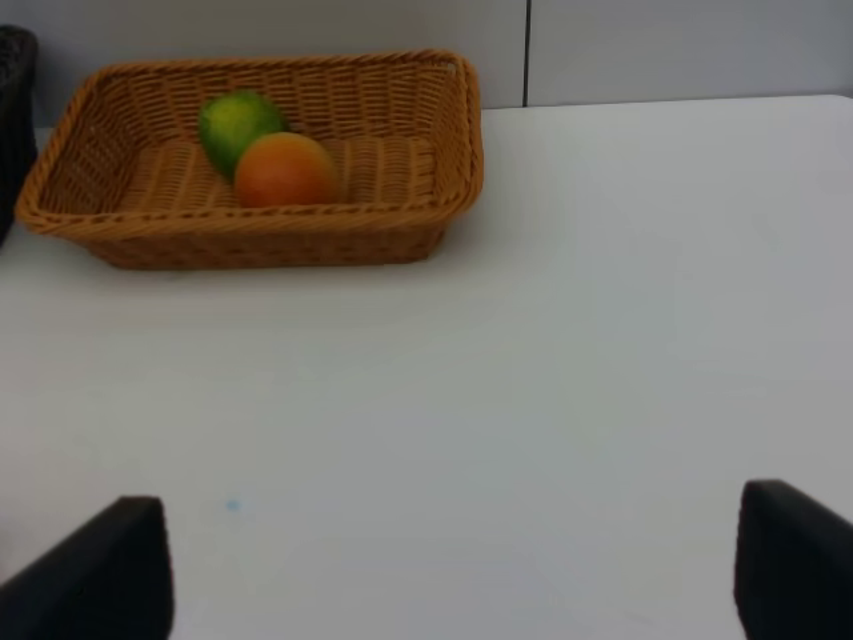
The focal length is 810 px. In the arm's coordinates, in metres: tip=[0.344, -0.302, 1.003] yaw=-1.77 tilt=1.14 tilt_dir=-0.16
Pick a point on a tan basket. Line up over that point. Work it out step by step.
Tan basket: at (268, 246)
Spot straight below the gripper: below the image
Error right in the image ~ -0.110 m
Error up in the image ~ 0.333 m
Image right, in the arm's axes = (cos(yaw), sin(yaw)) = (cos(-1.77), sin(-1.77)) = (-0.198, -0.980)
Image up, in the arm's axes = (-sin(yaw), cos(yaw)) = (0.980, -0.198)
Move = error right * image right + error up * image up = -0.110 * (-0.198, -0.980) + 0.333 * (0.980, -0.198) = (0.348, 0.042) m
Target = tip + move = (0.344, -0.302) + (0.348, 0.042) = (0.692, -0.260) m
Distance to move = sqrt(0.348**2 + 0.042**2) = 0.351 m
Lined up before the move (within 0.02 m)? 0.351 >= 0.02, so no
